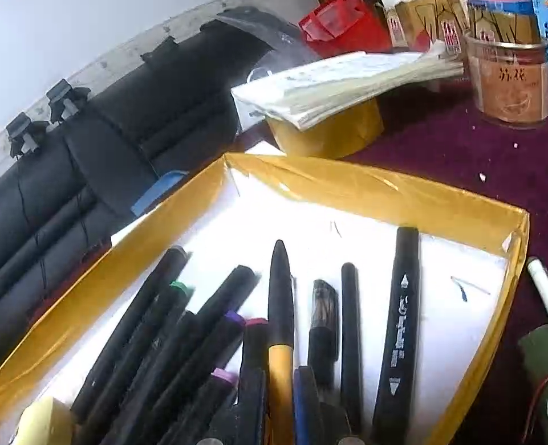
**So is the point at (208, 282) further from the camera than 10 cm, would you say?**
yes

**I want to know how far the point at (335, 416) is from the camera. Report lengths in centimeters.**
8.5 cm

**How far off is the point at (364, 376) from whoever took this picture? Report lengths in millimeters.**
141 mm

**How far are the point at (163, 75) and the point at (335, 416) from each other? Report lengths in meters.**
1.258 m

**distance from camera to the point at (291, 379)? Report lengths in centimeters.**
11.5 cm

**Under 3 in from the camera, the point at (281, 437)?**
no

